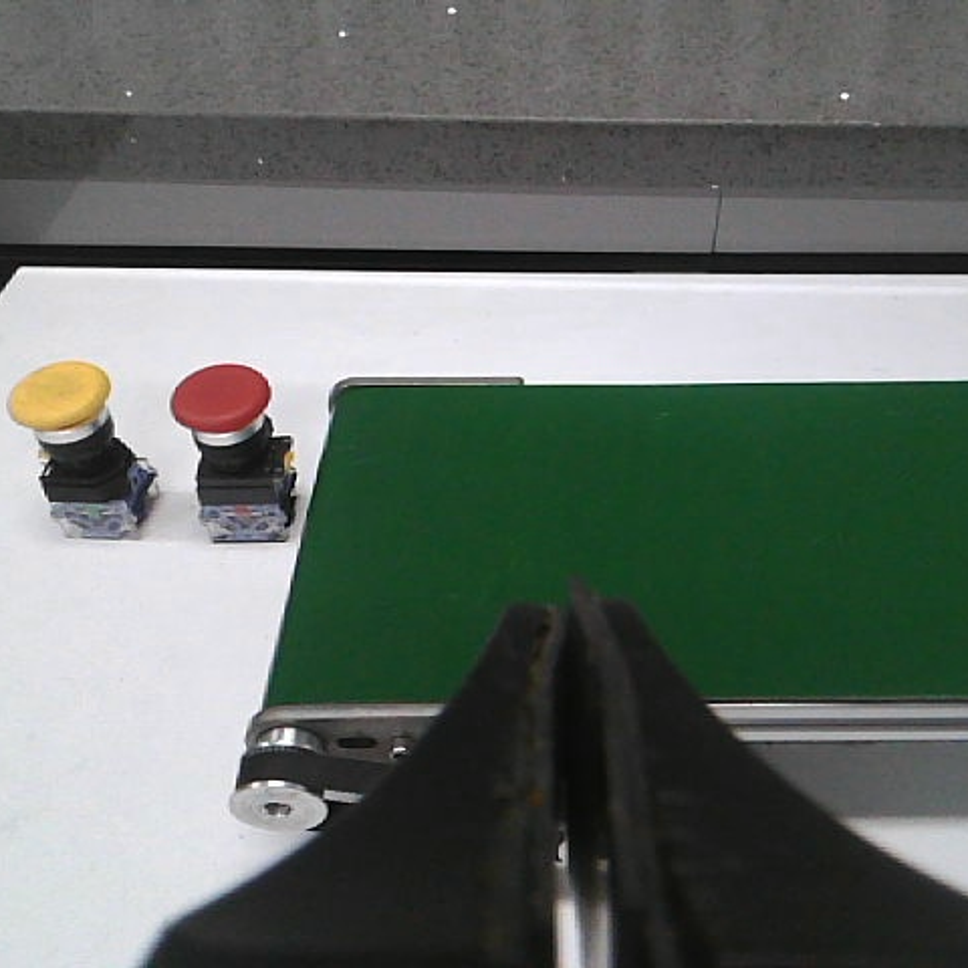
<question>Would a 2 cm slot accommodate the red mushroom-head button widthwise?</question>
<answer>no</answer>
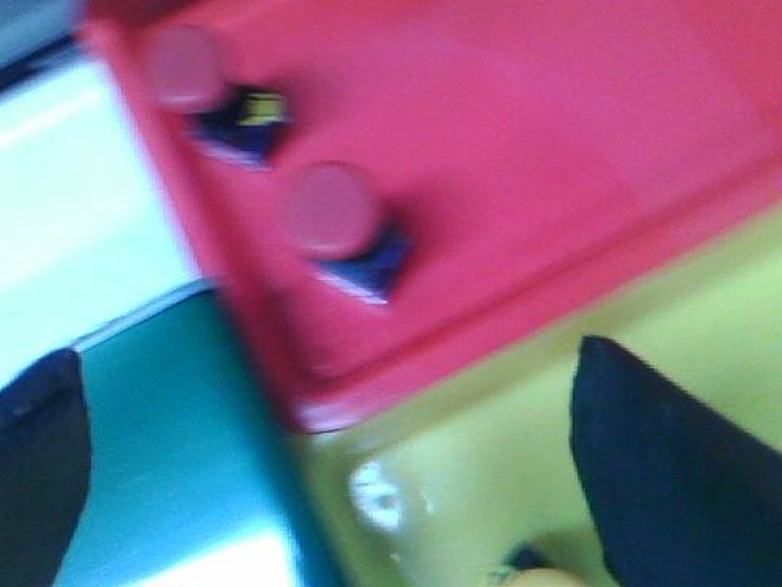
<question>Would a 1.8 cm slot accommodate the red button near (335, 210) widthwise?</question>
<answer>no</answer>
